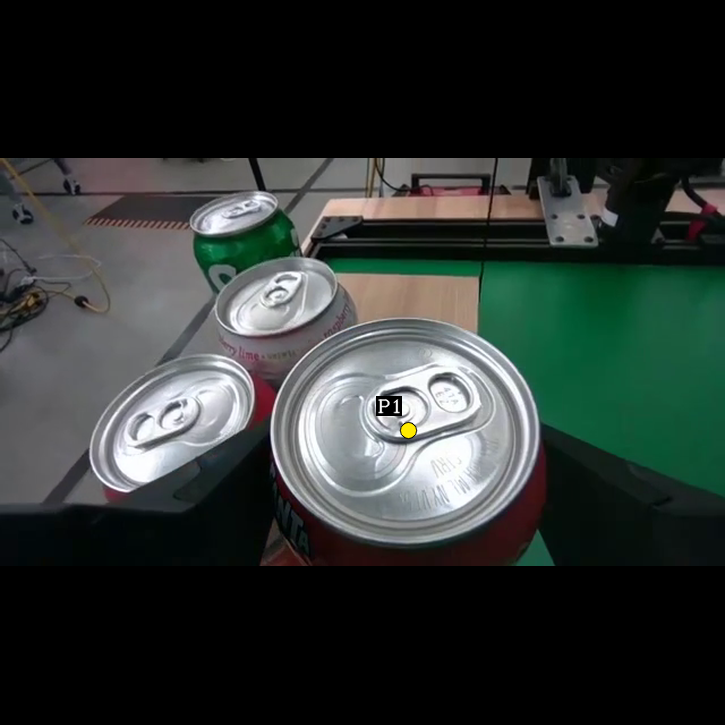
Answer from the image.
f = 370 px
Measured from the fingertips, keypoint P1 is 41 millimeters away.
